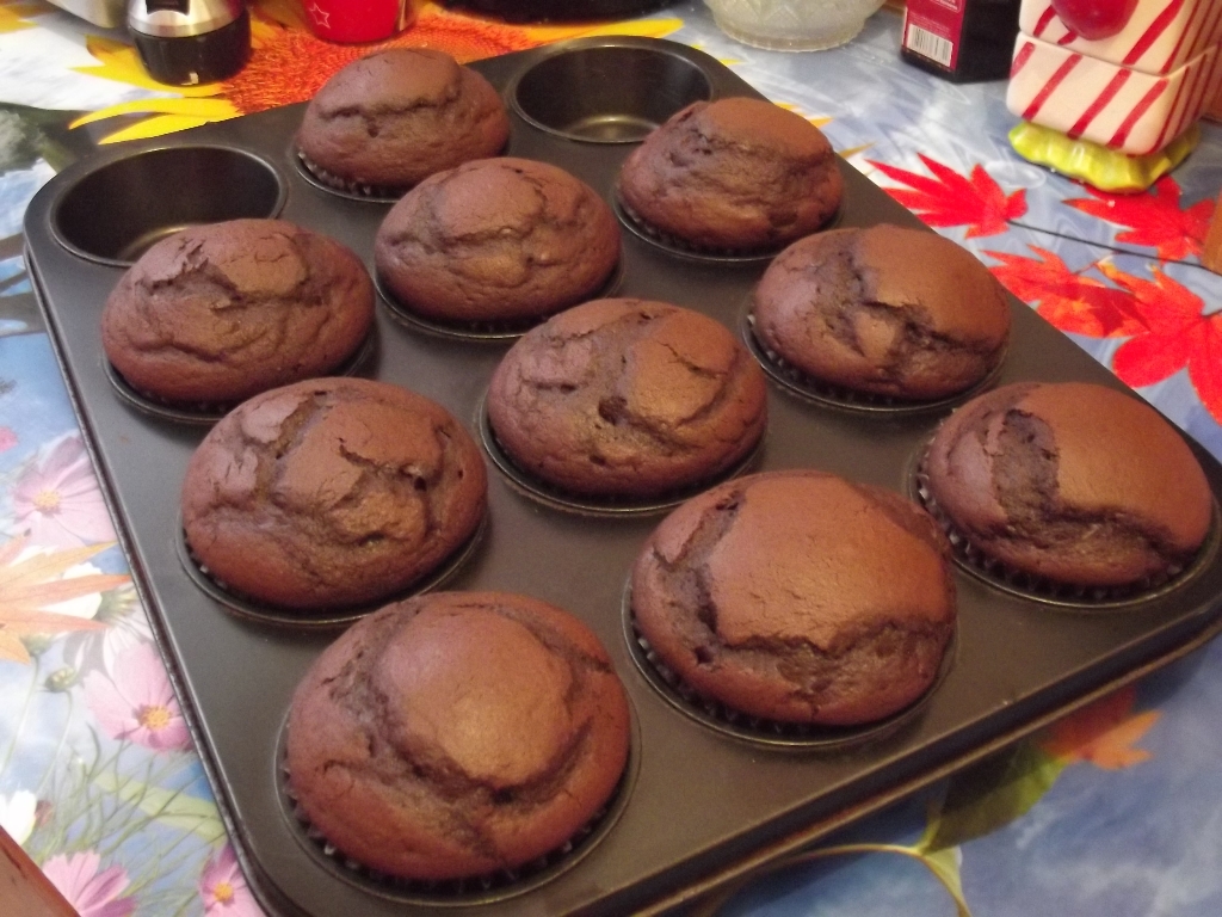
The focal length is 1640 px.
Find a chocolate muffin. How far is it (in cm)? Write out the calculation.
Position in the image: (458, 736)
Edges: (290, 773), (624, 700)
Span in the image = √((624 − 290)² + (773 − 700)²) = 342 px
Real span ≈ 7.1 cm
Depth = focal length × real span ÷ span in the image = 1640 × 7.1 ÷ 342 = 34.0 cm
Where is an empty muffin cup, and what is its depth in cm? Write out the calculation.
Position in the image: (156, 213)
Edges: (51, 225), (273, 171)
Span in the image = √((273 − 51)² + (225 − 171)²) = 228 px
Real span ≈ 7.0 cm
Depth = focal length × real span ÷ span in the image = 1640 × 7.0 ÷ 228 = 50.4 cm
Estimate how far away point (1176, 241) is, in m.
0.51
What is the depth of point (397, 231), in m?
0.45
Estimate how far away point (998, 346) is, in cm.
43.2
